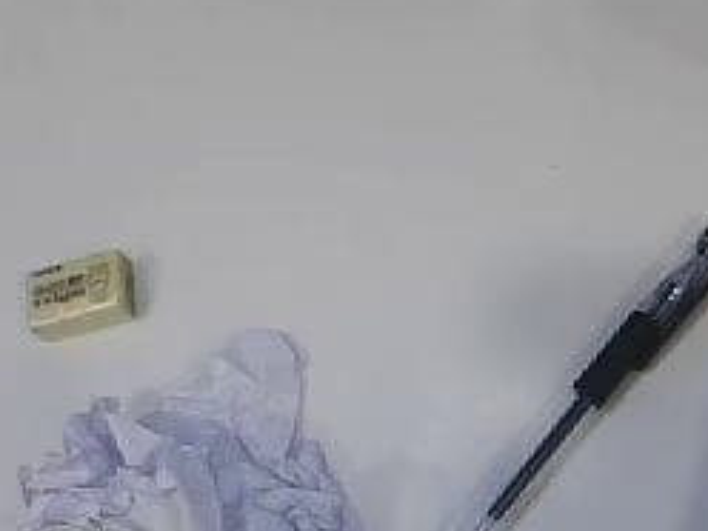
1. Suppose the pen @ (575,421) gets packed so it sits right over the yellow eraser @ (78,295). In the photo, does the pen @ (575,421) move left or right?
Left.
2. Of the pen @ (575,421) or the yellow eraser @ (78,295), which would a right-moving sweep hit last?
The pen.
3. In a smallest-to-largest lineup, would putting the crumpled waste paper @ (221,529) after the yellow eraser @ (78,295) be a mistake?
No.
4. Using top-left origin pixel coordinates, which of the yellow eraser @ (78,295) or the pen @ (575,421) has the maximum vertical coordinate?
The pen.
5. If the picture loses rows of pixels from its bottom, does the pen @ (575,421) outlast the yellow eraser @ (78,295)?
No.
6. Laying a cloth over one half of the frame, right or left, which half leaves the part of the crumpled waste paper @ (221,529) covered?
Left.
